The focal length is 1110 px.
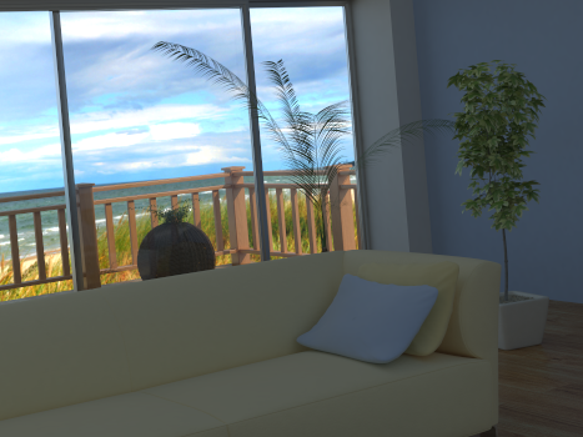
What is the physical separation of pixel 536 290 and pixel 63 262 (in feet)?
9.25

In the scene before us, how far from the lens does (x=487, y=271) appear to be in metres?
3.95

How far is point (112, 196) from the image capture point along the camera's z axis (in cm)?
651

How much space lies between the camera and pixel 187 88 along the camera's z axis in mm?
6774

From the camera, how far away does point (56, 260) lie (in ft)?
20.7

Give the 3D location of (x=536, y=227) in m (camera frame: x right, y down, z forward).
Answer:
(1.46, 0.05, 6.70)

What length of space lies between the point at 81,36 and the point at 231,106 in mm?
1095

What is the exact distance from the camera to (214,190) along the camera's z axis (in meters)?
6.91

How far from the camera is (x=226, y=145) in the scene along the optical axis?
22.8 feet

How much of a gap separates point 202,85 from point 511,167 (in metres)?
2.31

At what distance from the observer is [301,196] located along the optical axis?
24.2 ft

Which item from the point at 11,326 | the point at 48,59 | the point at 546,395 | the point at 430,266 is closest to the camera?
the point at 11,326

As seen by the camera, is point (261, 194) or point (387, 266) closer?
point (387, 266)

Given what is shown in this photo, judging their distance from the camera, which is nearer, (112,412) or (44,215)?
(112,412)

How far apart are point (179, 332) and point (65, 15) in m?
2.97

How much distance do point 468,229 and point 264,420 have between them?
4.01 meters

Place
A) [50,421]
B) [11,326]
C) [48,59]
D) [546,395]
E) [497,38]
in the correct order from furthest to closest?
1. [497,38]
2. [48,59]
3. [546,395]
4. [11,326]
5. [50,421]

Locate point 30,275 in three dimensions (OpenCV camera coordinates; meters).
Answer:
(-1.47, 0.32, 6.23)

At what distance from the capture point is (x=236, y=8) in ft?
22.8

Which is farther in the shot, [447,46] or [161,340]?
[447,46]

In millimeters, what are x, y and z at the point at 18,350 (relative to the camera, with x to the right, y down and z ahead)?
(-895, 430, 3616)

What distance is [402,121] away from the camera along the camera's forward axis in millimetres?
7295

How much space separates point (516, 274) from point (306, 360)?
325 centimetres
